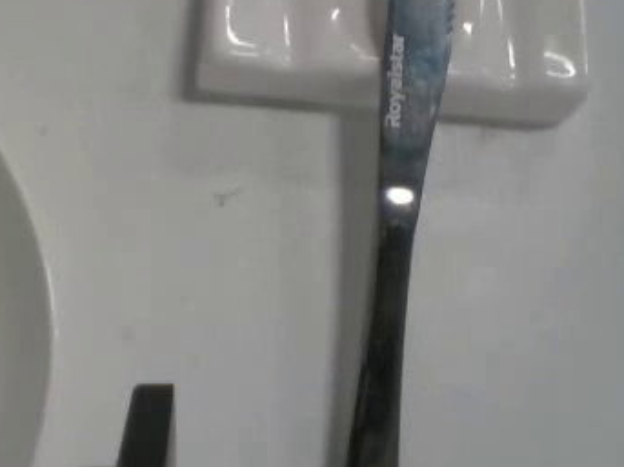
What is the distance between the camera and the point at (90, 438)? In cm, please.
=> About 27.6 cm.
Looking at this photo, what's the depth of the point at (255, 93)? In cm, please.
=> About 29.9 cm.
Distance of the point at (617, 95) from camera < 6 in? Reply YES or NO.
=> NO.
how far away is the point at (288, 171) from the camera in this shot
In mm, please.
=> About 301 mm.
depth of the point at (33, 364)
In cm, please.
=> About 25.4 cm.
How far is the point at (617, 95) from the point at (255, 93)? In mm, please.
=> About 104 mm.
